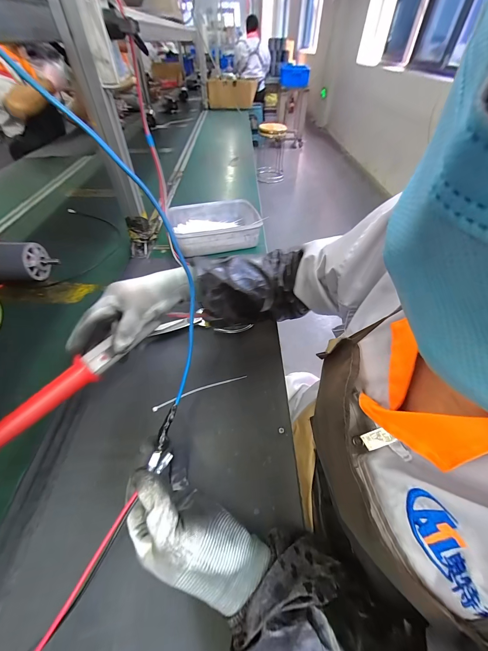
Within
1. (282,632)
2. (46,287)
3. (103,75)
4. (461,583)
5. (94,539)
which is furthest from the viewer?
(46,287)

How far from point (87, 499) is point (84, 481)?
2.1cm

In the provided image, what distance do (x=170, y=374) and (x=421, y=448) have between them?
347 millimetres

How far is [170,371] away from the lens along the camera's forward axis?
426mm

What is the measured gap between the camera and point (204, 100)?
1769 mm

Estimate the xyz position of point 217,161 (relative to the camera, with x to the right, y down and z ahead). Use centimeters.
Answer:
(-12.5, -76.6, 119.8)

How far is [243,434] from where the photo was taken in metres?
0.362

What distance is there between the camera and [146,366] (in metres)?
0.421

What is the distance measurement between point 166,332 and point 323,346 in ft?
3.173

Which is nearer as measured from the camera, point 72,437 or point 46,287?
point 72,437

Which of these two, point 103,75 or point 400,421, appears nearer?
point 400,421

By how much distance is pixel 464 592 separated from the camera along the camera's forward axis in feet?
0.436

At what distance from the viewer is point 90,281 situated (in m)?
0.593

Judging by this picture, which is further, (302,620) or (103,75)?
(103,75)

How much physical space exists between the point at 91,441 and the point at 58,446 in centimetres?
4.1

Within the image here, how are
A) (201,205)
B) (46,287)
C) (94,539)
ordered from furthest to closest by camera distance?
1. (201,205)
2. (46,287)
3. (94,539)

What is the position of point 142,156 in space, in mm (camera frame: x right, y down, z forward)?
(-489, -813, 1231)

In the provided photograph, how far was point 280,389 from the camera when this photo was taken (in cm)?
40.5

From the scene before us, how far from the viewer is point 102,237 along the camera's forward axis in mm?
727

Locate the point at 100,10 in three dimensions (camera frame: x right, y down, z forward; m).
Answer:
(-0.211, -0.462, 0.376)

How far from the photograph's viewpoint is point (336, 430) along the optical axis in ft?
0.735

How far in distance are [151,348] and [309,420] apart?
0.288 meters

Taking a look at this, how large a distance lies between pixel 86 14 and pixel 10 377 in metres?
0.573
